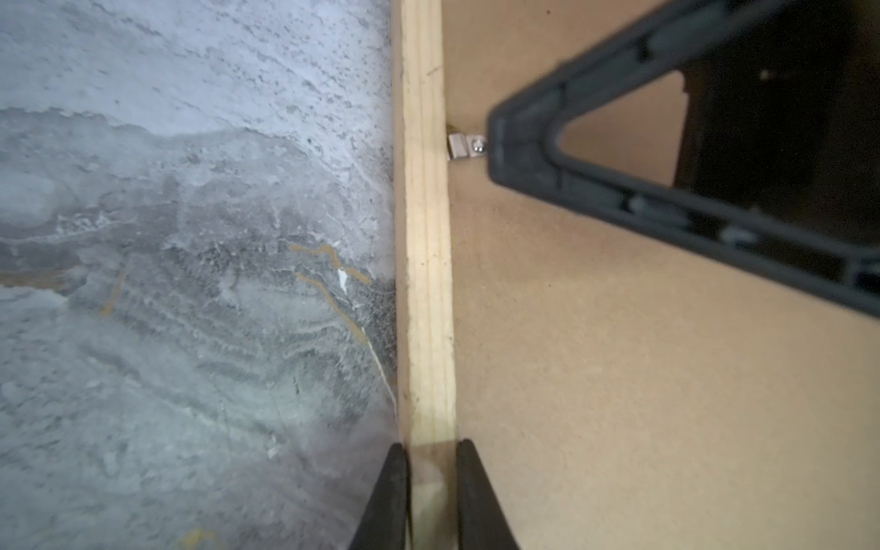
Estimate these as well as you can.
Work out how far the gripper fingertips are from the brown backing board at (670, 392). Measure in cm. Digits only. 9.7
